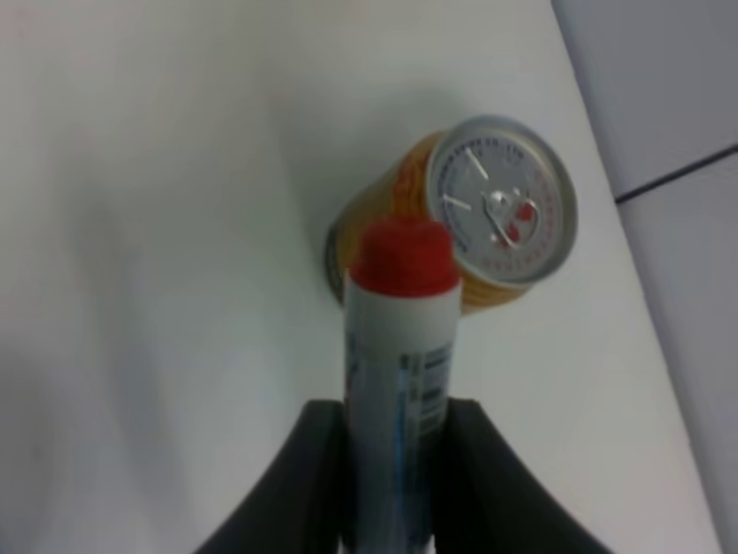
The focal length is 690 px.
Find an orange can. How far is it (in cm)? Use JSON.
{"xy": [486, 178], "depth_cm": 23.3}
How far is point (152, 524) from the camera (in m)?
0.236
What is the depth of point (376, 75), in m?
0.323
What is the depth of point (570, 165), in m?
0.362
